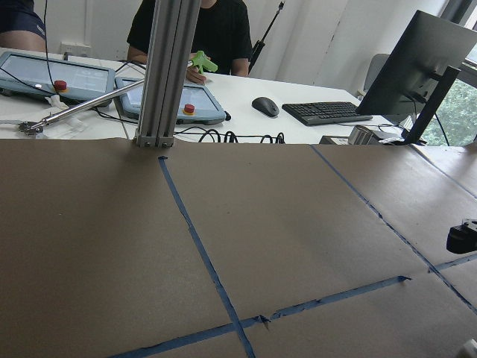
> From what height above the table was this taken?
It's 35.9 centimetres up.
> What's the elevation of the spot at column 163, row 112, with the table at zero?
It's 7.9 centimetres up.
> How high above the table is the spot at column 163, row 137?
Its height is 3.0 centimetres.
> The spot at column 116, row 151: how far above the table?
Its height is 0.0 centimetres.
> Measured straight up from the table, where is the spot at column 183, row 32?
Its height is 21.8 centimetres.
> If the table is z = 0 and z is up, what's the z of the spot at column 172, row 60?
Its height is 17.2 centimetres.
